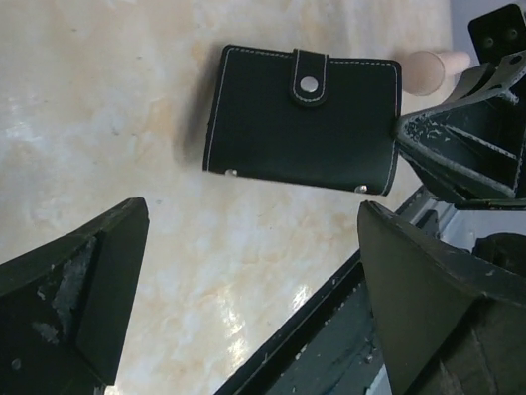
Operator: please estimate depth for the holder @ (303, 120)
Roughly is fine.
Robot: Roughly 24 cm.
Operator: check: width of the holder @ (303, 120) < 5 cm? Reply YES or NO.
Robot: NO
